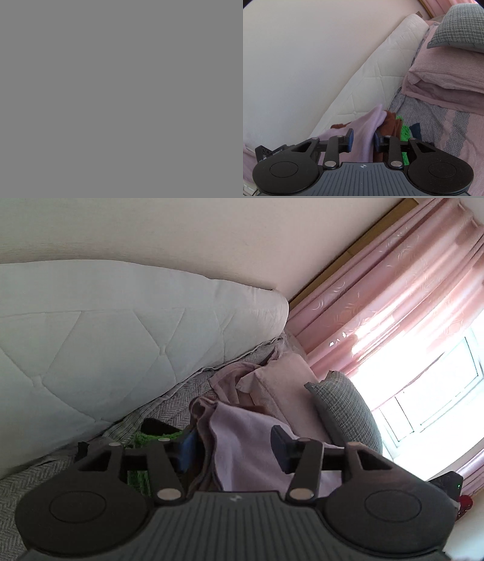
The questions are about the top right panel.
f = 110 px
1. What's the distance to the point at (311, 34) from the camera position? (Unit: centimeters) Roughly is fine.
55
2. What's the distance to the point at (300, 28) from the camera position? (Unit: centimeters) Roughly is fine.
50
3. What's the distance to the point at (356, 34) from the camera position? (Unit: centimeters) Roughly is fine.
67
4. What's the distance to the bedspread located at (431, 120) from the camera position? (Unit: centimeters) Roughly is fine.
35
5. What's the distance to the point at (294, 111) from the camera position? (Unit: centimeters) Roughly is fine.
59
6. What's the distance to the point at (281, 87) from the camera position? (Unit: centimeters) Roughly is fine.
53
